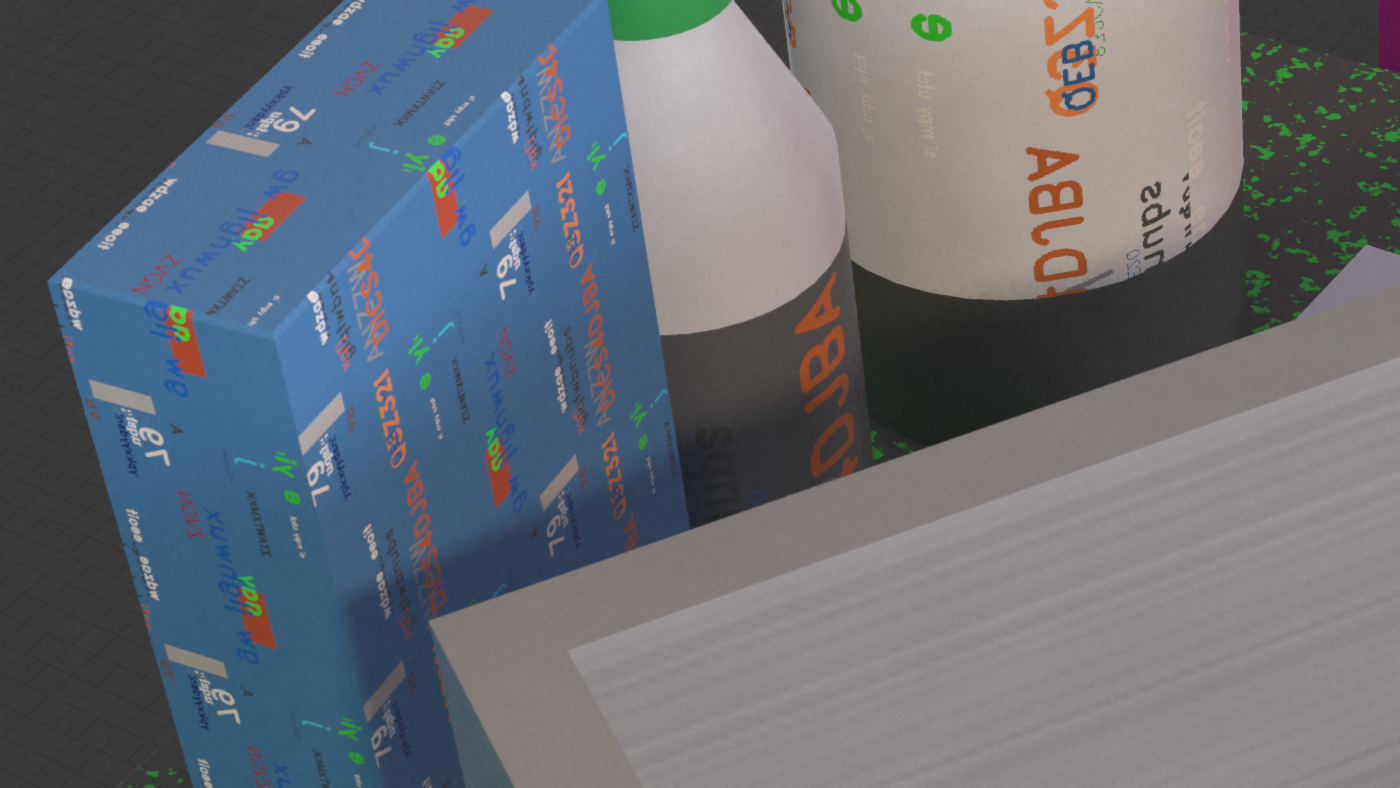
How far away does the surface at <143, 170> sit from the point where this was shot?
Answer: About 251.6 centimetres.
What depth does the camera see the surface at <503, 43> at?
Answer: I'd say 52.0 centimetres.
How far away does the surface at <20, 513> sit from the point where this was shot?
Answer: About 222.8 centimetres.
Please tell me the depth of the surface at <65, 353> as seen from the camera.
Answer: The camera is 235.5 centimetres from the surface at <65, 353>.
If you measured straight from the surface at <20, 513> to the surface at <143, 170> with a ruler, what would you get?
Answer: roughly 37.1 centimetres
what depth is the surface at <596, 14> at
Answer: The surface at <596, 14> sits about 52.7 centimetres away.
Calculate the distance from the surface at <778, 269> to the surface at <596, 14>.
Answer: roughly 8.5 centimetres
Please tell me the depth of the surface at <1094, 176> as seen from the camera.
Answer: I'd estimate 66.9 centimetres.
